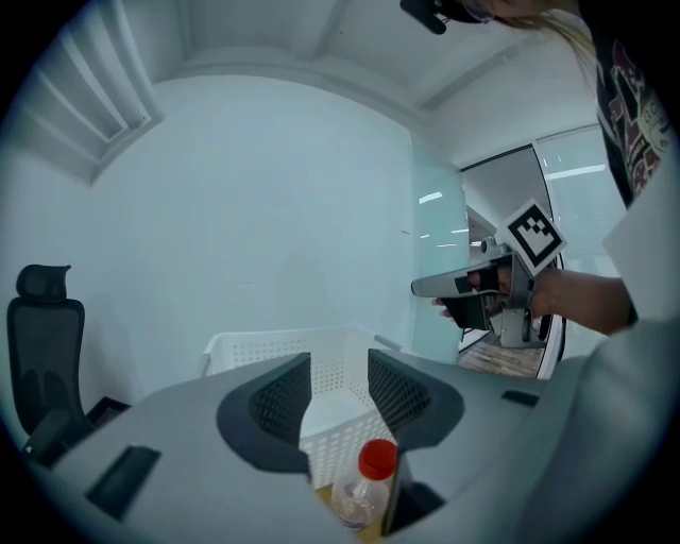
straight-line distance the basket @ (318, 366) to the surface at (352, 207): 90.3 cm
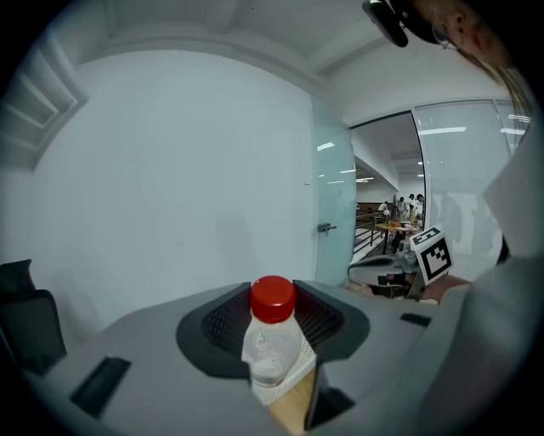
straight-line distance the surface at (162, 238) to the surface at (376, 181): 719.1 cm
